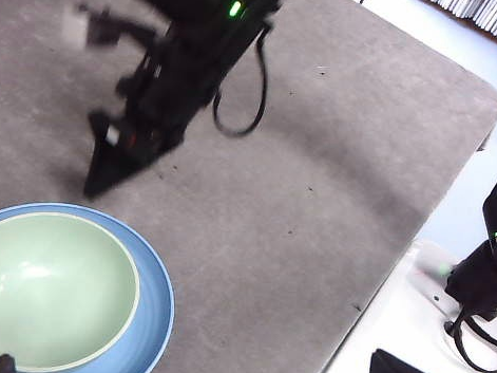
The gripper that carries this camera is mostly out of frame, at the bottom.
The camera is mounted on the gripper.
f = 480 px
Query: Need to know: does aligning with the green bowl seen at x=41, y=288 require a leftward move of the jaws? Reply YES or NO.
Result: YES.
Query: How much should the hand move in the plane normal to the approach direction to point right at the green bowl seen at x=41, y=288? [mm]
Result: Left 119 millimeters, down 87 millimeters.
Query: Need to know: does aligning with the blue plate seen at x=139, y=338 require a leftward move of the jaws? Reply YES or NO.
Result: YES.
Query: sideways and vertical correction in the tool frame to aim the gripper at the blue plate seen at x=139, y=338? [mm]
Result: Left 41 millimeters, down 112 millimeters.
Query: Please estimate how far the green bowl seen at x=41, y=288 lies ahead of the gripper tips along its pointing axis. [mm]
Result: ~231 millimeters.
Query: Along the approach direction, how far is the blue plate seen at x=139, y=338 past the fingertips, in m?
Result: ~0.199 meters.
